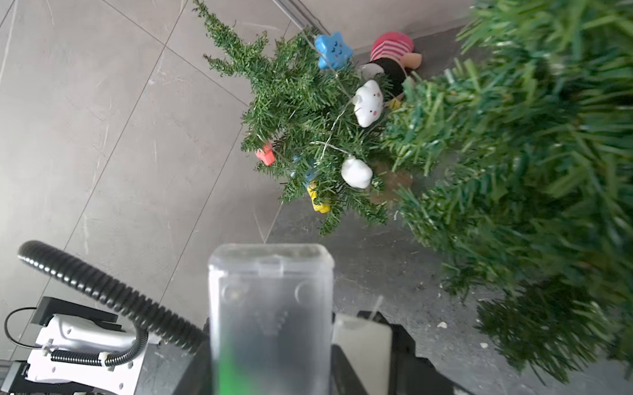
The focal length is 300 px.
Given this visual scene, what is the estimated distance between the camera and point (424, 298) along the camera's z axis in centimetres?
48.4

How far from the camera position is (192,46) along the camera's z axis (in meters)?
0.670

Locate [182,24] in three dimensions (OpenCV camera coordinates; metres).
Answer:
(-0.315, -0.378, 0.648)

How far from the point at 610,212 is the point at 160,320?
0.202 metres

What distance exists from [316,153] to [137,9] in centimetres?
52.5

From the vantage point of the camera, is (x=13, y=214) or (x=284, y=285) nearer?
(x=284, y=285)

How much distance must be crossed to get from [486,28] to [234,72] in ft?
1.060

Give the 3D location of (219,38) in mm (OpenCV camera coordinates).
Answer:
(-124, -188, 357)

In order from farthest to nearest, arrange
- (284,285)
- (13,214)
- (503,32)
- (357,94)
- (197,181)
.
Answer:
(197,181)
(13,214)
(357,94)
(503,32)
(284,285)

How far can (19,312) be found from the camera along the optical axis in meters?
0.552

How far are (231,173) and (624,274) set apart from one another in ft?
2.445

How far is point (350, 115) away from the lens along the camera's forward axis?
1.319ft

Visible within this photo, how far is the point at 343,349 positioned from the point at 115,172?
687 millimetres

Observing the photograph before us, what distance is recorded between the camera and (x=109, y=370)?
0.259 metres

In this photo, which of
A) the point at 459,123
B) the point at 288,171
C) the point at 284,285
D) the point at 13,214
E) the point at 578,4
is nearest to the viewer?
the point at 284,285

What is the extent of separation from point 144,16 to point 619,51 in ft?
2.457

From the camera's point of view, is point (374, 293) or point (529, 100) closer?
point (529, 100)

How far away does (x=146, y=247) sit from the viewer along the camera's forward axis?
27.02 inches

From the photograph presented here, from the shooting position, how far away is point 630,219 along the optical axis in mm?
156

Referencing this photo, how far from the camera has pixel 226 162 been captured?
2.549ft

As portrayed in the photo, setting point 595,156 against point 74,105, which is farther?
point 74,105

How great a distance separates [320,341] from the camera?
7.4 cm

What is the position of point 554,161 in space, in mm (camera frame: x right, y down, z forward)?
(129, -19, 183)
